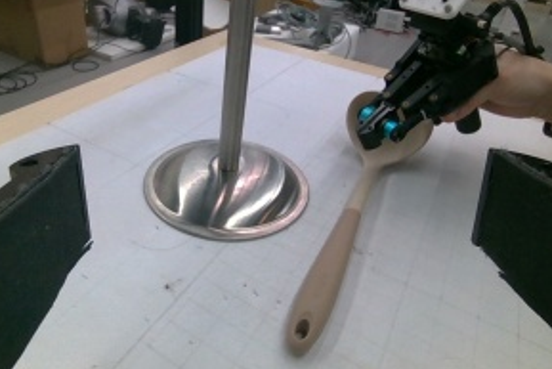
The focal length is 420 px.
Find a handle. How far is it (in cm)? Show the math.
Position in the image: (314, 304)
Edge pixels: (307, 274), (338, 286)
Size in pixels = sqrt((338 - 307)^2 + (286 - 274)^2) = 33 px
True size ≈ 2.1 cm
Depth = focal length * true size / size in pixels = 420 * 2.1 / 33 = 26.7 cm
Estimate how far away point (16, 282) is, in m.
0.071
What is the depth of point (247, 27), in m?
0.308
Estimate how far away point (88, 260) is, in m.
0.295
